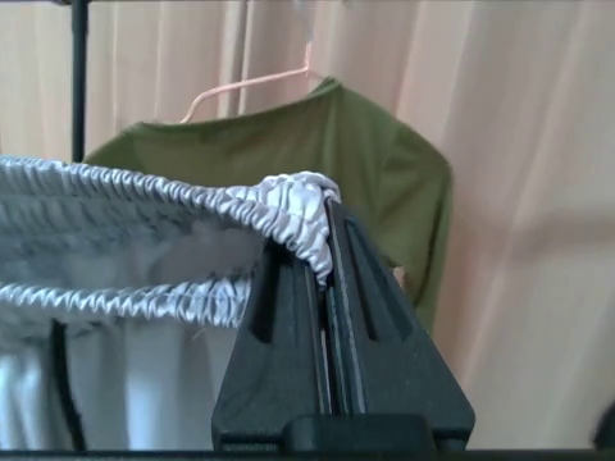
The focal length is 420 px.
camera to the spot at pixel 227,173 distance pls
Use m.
0.431
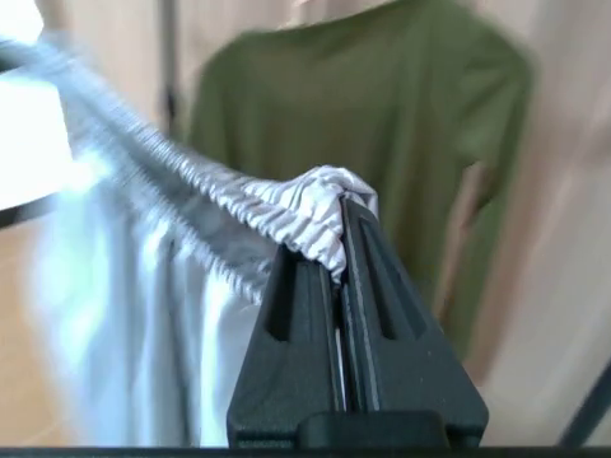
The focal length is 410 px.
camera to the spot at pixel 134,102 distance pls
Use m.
0.907
